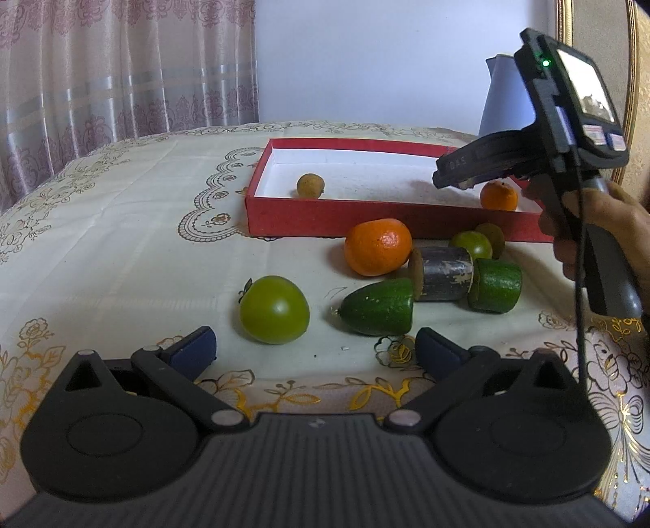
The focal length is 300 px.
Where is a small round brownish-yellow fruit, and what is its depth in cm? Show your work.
Pixel: (310, 186)
Edge pixels: (296, 186), (324, 186)
Size in the image = 324 - 296 = 28 px
Real size: about 2.6 cm
Depth = focal length * real size / size in the image = 300 * 2.6 / 28 = 27.9 cm
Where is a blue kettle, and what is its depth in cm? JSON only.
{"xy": [508, 109], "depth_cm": 46.6}
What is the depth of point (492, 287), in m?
0.162
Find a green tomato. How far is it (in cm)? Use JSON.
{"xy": [479, 248], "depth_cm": 19.3}
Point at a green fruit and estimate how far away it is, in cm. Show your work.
Pixel: (274, 308)
Edge pixels: (257, 280), (288, 341)
Size in the image = sqrt((288 - 257)^2 + (341 - 280)^2) = 68 px
Real size: about 3.4 cm
Depth = focal length * real size / size in the image = 300 * 3.4 / 68 = 15.0 cm
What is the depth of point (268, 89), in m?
1.205
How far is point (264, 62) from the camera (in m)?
1.135
